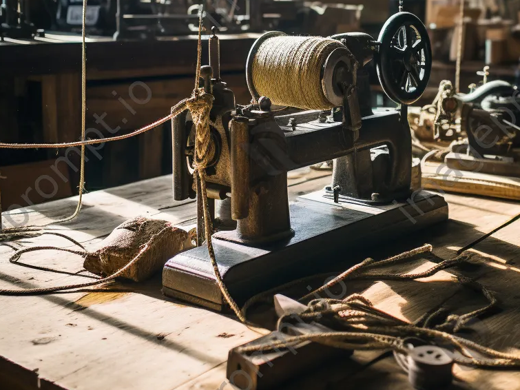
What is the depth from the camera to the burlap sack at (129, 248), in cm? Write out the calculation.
Opposite edges: (83, 265), (195, 232)
Real size parallel to the image plane ≈ 28.0 cm
Size in the image = √((195 - 83)² + (265 - 232)²) = 117 px
Focal length ≈ 760 px
Distance from the camera = focal length · real size / size in the image = 760 · 28.0 / 117 = 181.9 cm
